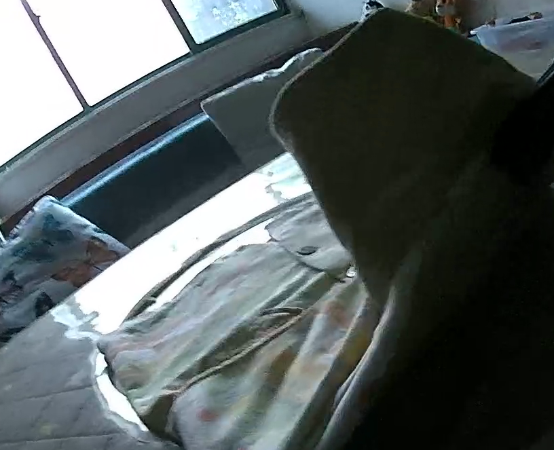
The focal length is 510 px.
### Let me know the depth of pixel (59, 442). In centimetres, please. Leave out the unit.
29.3

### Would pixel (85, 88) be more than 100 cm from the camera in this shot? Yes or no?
Yes

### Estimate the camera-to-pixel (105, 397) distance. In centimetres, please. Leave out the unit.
32.2

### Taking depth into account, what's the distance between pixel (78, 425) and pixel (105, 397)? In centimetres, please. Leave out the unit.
2.8

